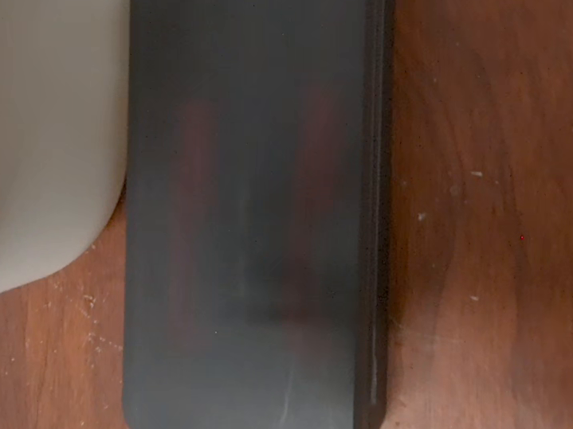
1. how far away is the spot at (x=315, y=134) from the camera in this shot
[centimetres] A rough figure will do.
12 cm.
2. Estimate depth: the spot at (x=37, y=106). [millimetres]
122 mm.
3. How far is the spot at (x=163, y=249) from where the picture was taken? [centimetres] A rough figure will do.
14 cm.
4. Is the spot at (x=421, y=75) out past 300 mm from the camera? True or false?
False.
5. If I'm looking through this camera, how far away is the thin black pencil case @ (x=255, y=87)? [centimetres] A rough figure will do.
13 cm.
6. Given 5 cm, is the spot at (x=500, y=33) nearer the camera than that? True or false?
False.
